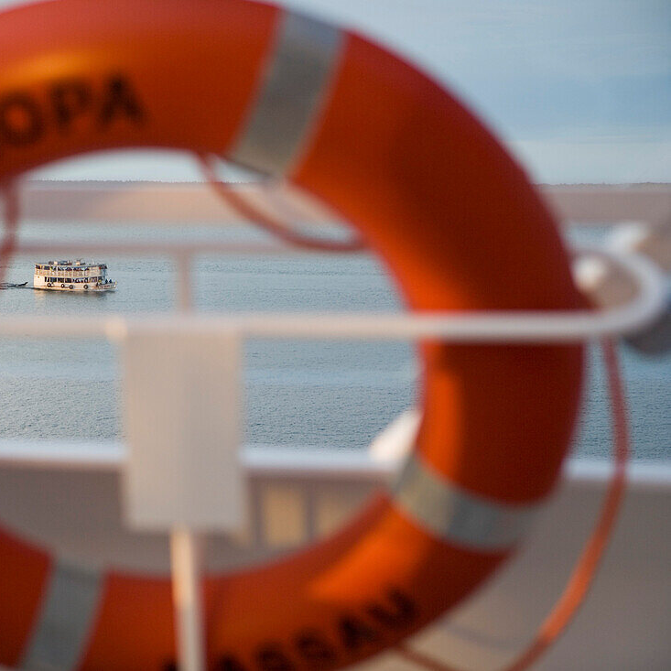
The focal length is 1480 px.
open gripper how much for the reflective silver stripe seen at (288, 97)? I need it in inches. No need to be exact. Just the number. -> 2
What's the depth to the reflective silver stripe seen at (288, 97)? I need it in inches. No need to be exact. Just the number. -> 51
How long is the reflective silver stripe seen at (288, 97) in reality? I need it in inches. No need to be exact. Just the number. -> 6
